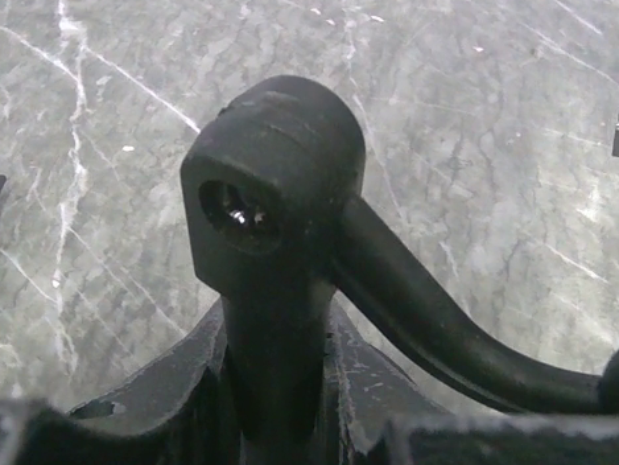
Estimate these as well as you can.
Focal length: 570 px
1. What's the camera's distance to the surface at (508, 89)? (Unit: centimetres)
33.5 cm.
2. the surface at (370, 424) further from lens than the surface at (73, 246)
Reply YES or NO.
NO.
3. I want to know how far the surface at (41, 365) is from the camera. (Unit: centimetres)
20.2 cm.
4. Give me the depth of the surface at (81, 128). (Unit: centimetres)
27.8 cm.
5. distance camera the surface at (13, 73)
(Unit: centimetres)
29.9 cm.
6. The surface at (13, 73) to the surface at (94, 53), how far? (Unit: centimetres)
4.3 cm.
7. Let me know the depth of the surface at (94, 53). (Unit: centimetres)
31.5 cm.
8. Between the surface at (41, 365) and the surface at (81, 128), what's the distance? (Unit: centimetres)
12.5 cm.
